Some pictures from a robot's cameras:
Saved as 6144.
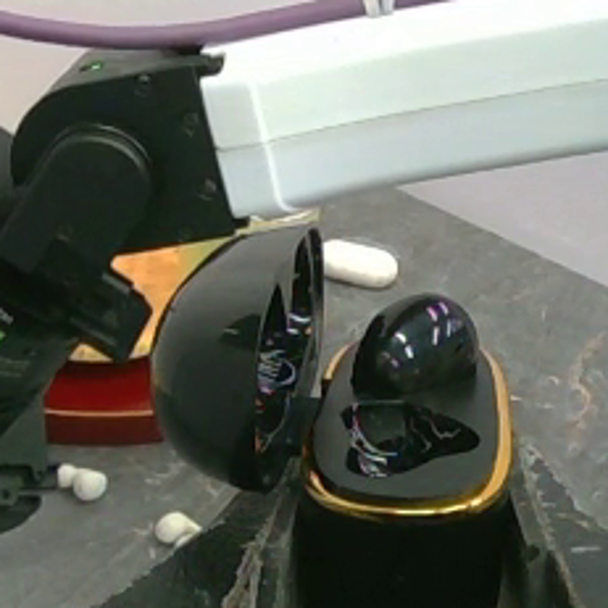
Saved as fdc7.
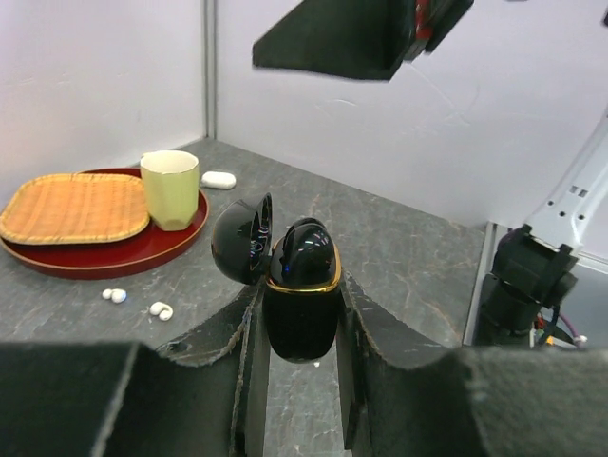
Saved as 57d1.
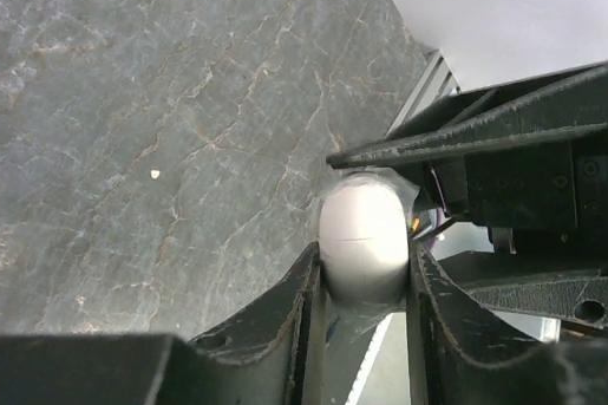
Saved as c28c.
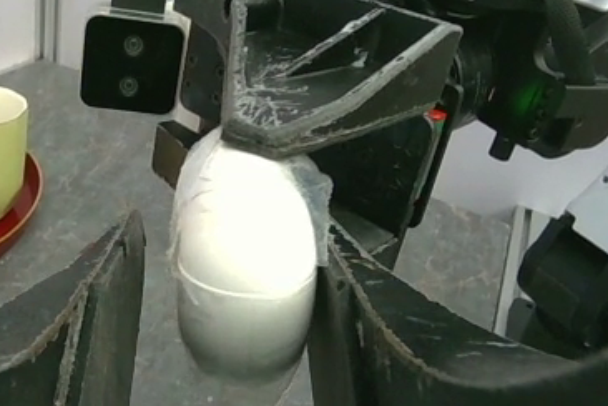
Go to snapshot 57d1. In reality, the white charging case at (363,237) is 1 in wide.
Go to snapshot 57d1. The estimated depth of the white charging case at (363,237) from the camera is 5 in.
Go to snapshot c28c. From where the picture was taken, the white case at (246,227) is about 5 in away.
